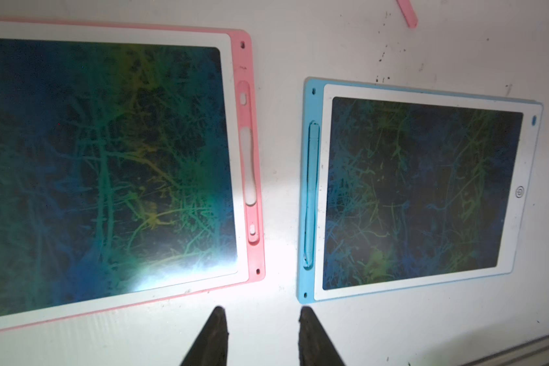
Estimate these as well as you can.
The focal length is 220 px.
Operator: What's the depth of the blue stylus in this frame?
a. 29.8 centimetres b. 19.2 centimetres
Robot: b
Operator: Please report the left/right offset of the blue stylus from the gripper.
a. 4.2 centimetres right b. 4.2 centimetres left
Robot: a
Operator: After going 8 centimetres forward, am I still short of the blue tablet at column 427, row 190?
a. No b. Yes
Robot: b
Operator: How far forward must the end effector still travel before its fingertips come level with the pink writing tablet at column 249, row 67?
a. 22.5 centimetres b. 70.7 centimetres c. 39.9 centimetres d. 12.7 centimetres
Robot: d
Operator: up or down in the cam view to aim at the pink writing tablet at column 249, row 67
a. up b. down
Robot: a
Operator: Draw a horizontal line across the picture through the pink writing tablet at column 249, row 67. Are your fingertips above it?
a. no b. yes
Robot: a
